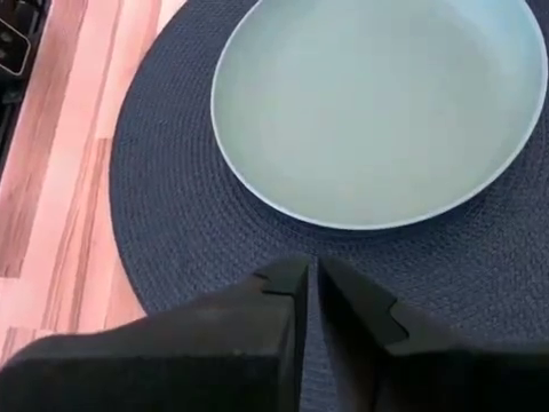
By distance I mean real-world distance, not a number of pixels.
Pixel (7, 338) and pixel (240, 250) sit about 20 cm from each other.
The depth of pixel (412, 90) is 24 cm.
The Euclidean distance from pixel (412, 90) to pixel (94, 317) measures 27 cm.
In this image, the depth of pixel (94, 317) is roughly 27 cm.
